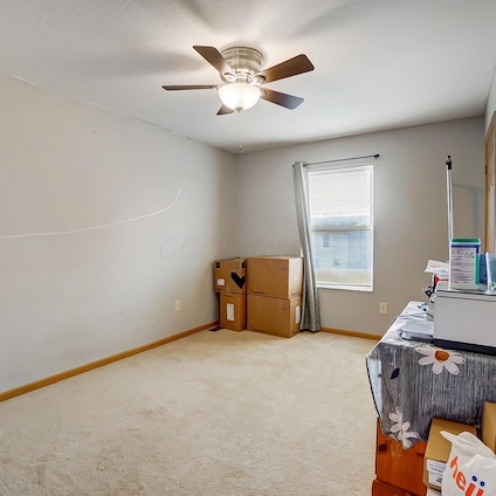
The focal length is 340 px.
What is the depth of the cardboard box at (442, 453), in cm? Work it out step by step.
Edge pixels: (455, 422), (438, 490)
Actual size ~ 22.5 cm
Size in the image = sqrt((455 - 438)**2 + (490 - 422)**2) = 70 px
Distance = focal length * actual size / size in the image = 340 * 22.5 / 70 = 109.3 cm
